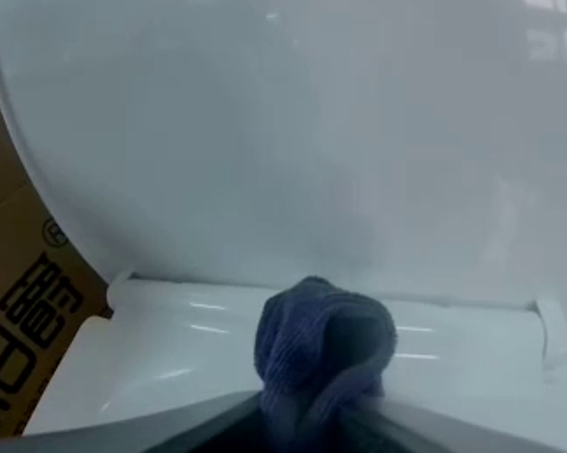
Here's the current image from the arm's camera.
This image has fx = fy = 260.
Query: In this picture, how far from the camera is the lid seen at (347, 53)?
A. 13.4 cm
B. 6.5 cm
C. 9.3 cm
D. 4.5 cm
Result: C. 9.3 cm
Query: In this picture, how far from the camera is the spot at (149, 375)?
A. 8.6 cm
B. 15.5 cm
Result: B. 15.5 cm
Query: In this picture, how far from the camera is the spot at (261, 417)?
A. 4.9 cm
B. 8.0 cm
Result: B. 8.0 cm
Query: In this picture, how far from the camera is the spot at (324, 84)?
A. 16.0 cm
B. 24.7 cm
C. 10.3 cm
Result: C. 10.3 cm
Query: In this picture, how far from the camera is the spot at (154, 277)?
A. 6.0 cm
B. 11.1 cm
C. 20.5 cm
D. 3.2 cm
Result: C. 20.5 cm
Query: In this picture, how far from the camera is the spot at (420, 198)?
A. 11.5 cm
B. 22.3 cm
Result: A. 11.5 cm
